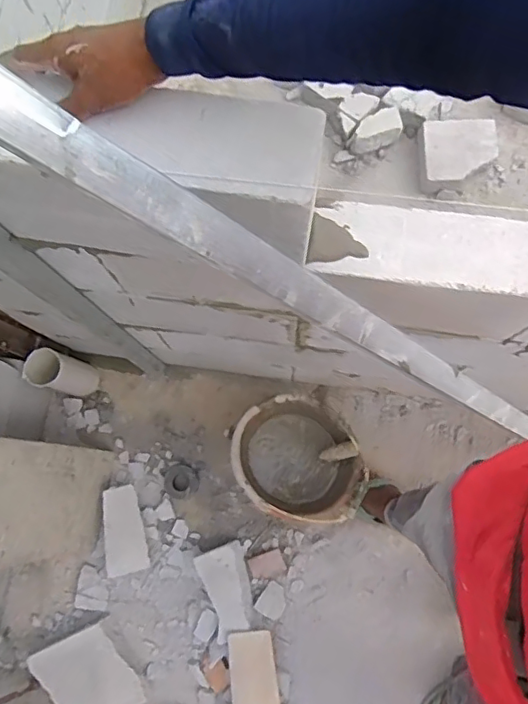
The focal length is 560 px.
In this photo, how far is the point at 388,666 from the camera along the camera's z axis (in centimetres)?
129.4

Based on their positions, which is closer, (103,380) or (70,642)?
(70,642)

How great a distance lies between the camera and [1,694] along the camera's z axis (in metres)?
1.20

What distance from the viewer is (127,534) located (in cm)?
131.4

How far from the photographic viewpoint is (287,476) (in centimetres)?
123.0

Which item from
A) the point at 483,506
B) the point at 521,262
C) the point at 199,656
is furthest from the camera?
the point at 199,656

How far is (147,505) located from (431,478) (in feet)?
2.28

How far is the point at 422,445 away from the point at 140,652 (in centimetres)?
82.2

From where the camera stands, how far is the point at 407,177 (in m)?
1.54

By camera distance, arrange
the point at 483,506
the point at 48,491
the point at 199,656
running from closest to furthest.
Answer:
the point at 483,506, the point at 48,491, the point at 199,656

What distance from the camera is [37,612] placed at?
1.30m

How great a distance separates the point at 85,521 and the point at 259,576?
1.388ft

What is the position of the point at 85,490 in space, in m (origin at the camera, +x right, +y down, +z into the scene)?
(-0.407, 0.316, 1.273)

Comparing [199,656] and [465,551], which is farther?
[199,656]

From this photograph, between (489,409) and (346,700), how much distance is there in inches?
34.52

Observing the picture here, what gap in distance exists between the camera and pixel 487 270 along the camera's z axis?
677 millimetres

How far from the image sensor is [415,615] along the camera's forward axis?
4.279ft

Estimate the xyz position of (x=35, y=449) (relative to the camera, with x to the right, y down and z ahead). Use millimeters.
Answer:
(-443, 189, 1084)

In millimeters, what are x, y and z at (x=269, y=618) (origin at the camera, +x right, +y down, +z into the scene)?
(13, 616, 1292)

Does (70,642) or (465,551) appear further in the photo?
(70,642)

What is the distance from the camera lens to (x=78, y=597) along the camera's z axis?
130.1 cm

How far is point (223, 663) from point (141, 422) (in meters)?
0.58

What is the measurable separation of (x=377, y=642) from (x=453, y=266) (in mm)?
995
